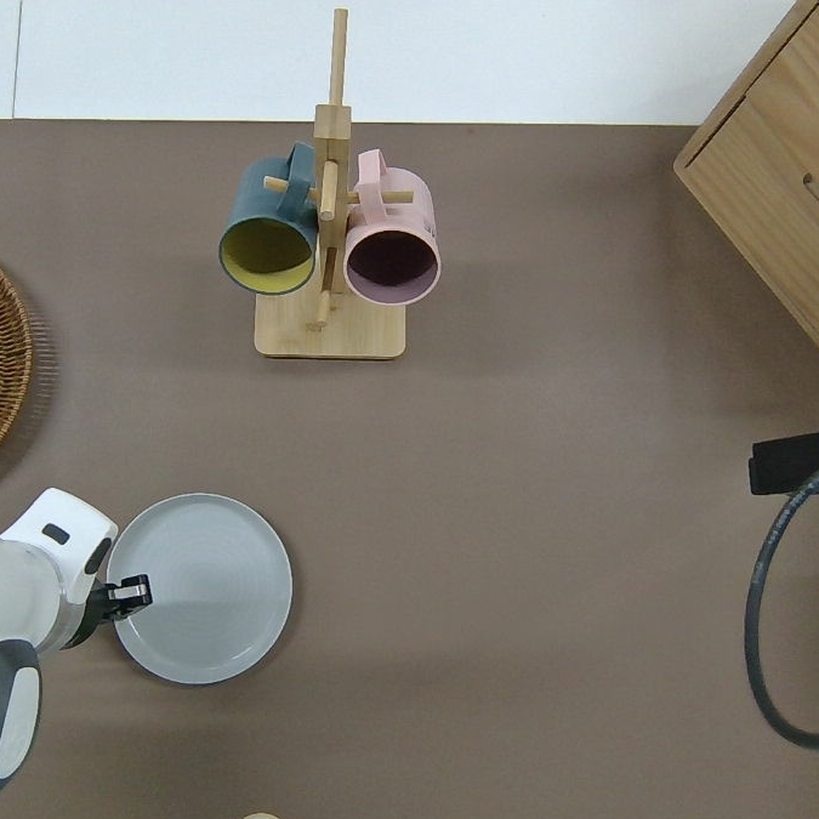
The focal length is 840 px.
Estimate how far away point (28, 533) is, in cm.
64.1
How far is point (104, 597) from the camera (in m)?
0.71
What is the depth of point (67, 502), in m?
0.66
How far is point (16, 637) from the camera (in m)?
0.56
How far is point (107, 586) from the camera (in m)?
0.72
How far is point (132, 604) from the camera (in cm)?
75.3
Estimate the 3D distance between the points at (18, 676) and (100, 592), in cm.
16.6
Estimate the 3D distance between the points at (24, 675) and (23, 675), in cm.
0.1
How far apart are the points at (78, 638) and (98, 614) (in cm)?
2.5
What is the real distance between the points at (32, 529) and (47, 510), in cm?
1.9
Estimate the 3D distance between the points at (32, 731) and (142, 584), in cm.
20.0
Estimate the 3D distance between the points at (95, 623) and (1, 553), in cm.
16.6
